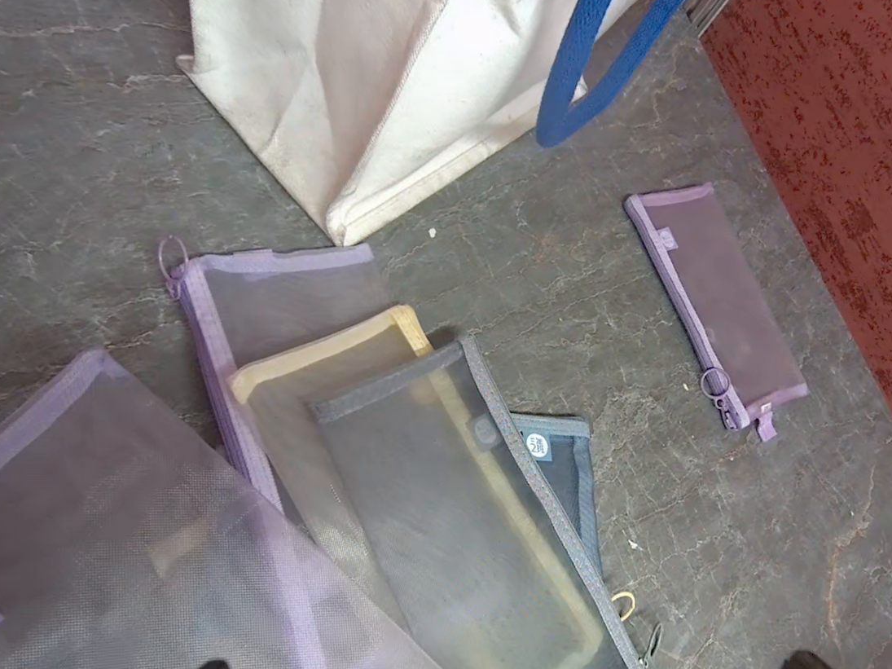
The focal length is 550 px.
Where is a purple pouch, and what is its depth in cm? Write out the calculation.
Location: (752, 378)
Opposite edges: (664, 191), (775, 434)
Size in the image = √((775 − 664)² + (434 − 191)²) = 267 px
Physical size ≈ 22.9 cm
Distance from the camera = focal length × physical size / size in the image = 550 × 22.9 / 267 = 47.2 cm
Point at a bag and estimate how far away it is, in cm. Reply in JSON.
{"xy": [89, 561], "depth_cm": 22.8}
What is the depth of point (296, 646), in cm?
25.2
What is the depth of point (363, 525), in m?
0.291
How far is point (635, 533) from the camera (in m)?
0.379
